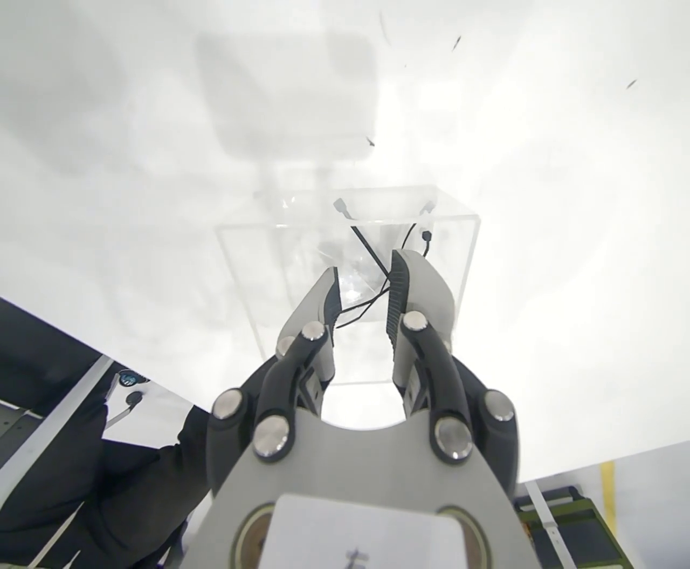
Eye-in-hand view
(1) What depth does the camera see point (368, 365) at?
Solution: 19.1 centimeters
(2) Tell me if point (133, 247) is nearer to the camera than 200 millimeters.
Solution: yes
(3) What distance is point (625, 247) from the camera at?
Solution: 14.1 centimeters
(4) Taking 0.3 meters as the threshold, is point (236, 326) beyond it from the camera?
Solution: no
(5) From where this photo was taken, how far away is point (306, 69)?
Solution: 9.6 centimeters
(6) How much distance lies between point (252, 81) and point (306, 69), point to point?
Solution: 2.3 centimeters
